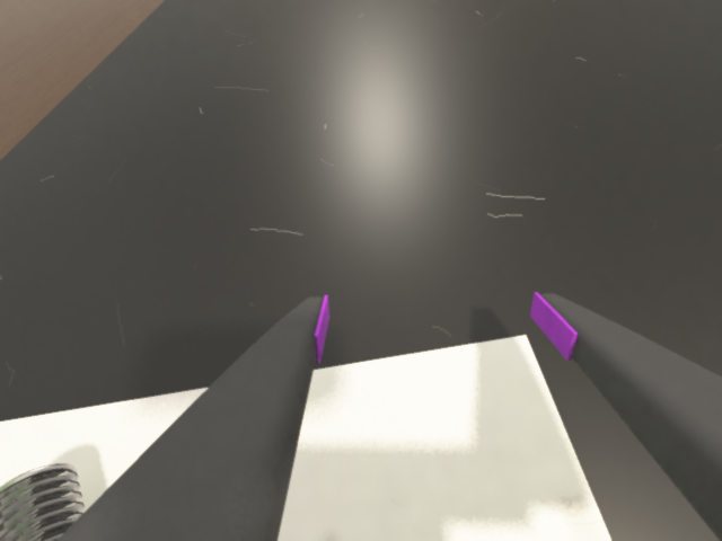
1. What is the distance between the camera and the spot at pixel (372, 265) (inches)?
6.7 inches
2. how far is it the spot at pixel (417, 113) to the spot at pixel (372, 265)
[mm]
118 millimetres
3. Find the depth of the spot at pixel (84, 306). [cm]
17.5 centimetres
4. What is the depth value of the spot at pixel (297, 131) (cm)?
23.3 centimetres
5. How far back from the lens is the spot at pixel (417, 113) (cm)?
22.9 centimetres
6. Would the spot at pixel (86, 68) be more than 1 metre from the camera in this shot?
yes
